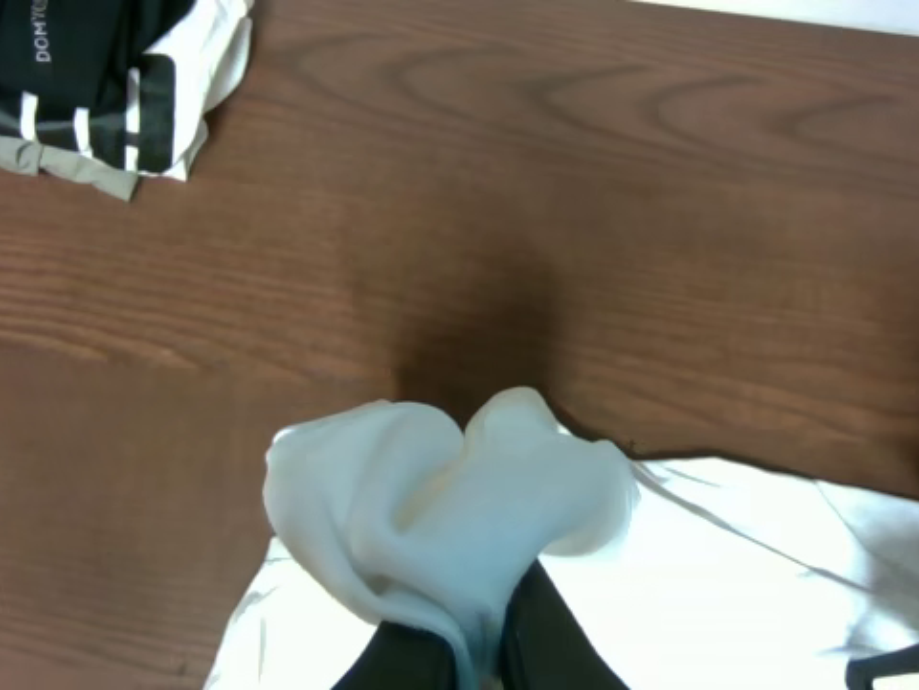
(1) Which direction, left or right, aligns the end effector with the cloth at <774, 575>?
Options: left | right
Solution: right
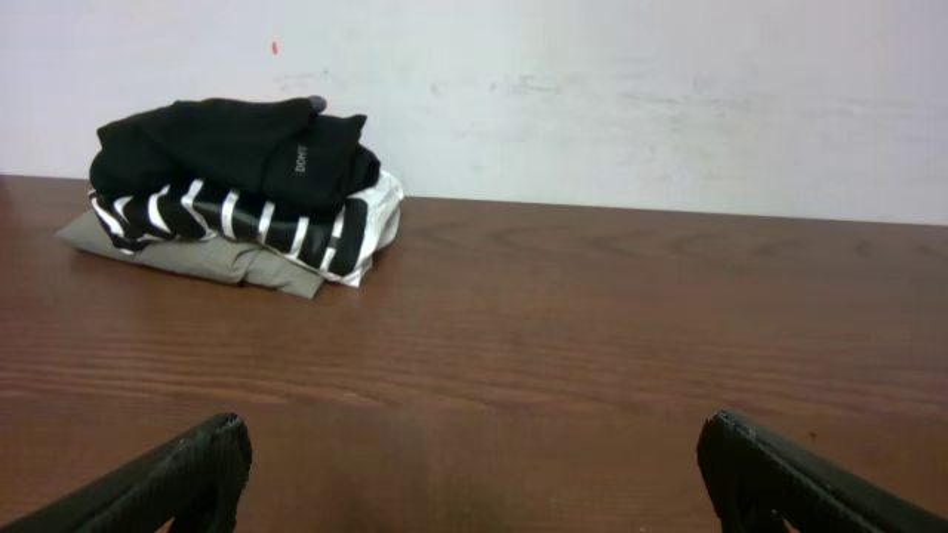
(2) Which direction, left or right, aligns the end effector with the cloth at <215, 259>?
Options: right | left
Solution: left
